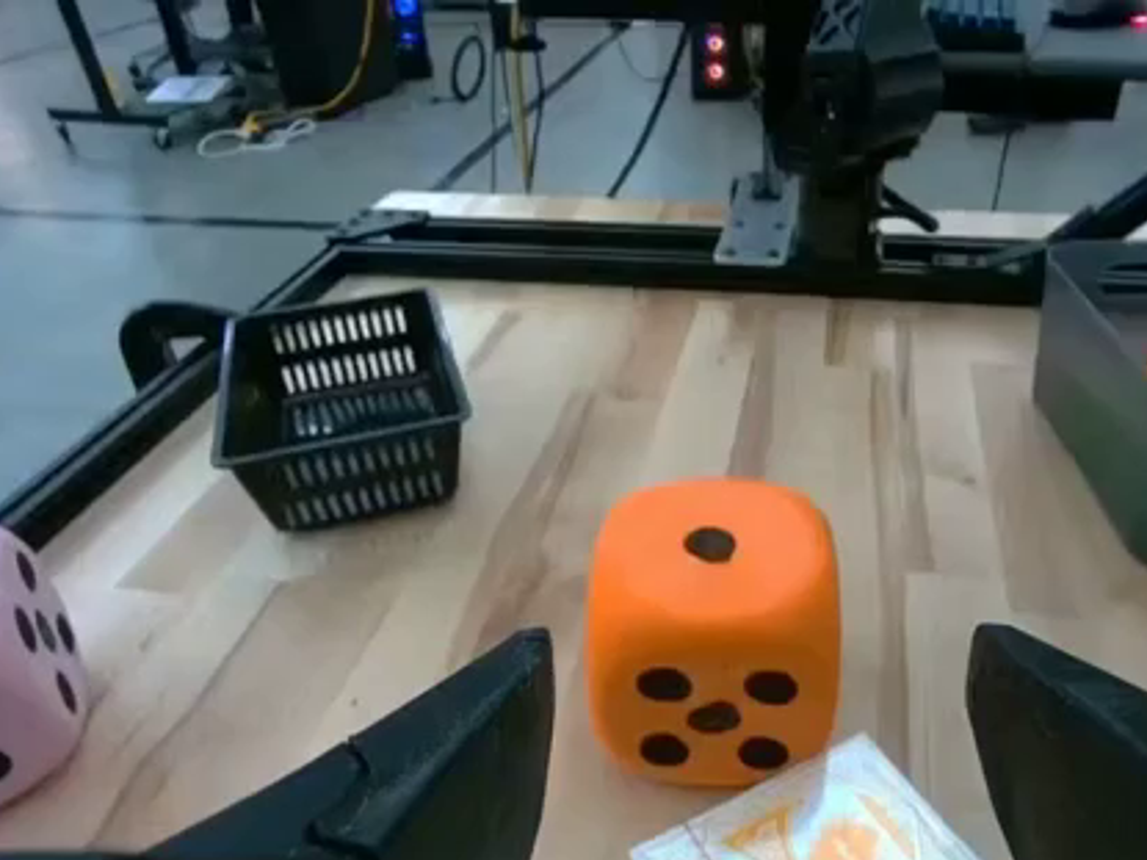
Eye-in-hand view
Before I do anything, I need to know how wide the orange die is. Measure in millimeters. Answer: 78
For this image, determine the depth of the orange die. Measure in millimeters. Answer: 270
